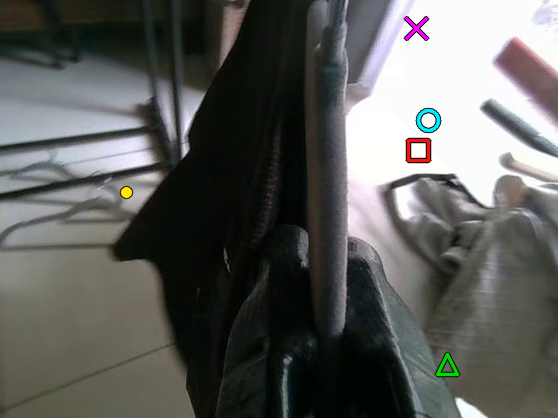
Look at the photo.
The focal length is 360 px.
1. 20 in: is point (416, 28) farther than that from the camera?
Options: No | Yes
Yes
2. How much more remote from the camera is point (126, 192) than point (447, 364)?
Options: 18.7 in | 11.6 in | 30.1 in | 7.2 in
18.7 in
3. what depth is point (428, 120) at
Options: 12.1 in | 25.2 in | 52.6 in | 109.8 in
25.2 in
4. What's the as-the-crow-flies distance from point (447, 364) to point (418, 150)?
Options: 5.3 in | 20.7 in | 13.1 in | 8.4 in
13.1 in
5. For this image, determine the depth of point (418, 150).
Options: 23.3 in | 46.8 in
23.3 in
